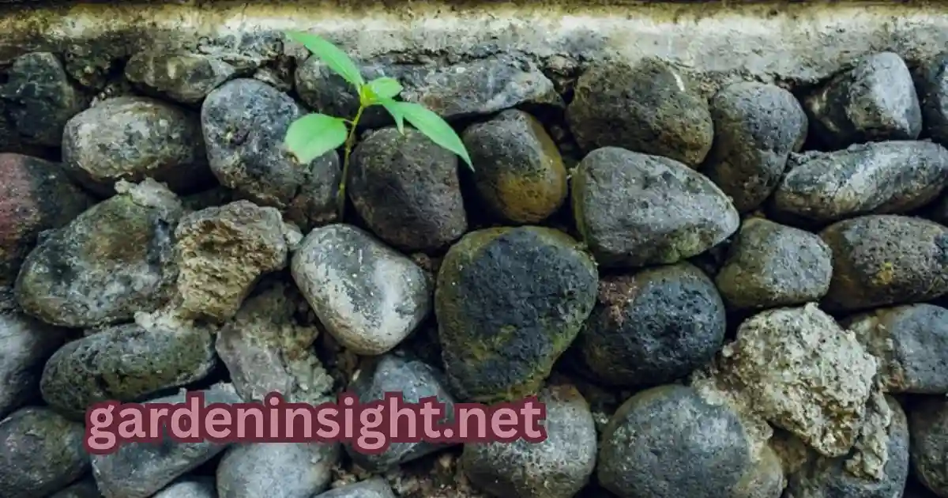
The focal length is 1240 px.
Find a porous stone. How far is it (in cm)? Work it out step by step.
Pixel: (510, 308)
Edges: (460, 398), (554, 231)
Apparent size = sqrt((554 - 460)^2 + (398 - 231)^2) = 192 px
True size ≈ 14.3 cm
Distance = focal length * true size / apparent size = 1240 * 14.3 / 192 = 92.4 cm
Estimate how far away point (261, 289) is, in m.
0.965
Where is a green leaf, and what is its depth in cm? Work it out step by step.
Pixel: (434, 128)
Edges: (395, 103), (473, 165)
Apparent size = sqrt((473 - 395)^2 + (165 - 103)^2) = 100 px
True size ≈ 7.1 cm
Distance = focal length * true size / apparent size = 1240 * 7.1 / 100 = 88.0 cm
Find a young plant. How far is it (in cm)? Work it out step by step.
Pixel: (370, 94)
Edges: (295, 120), (463, 143)
Apparent size = sqrt((463 - 295)^2 + (143 - 120)^2) = 170 px
True size ≈ 12.1 cm
Distance = focal length * true size / apparent size = 1240 * 12.1 / 170 = 88.3 cm
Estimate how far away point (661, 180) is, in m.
0.947
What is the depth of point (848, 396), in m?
0.941
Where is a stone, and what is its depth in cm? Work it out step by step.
Pixel: (127, 362)
Edges: (39, 385), (212, 340)
Apparent size = sqrt((212 - 39)^2 + (385 - 340)^2) = 179 px
True size ≈ 13.4 cm
Distance = focal length * true size / apparent size = 1240 * 13.4 / 179 = 92.8 cm
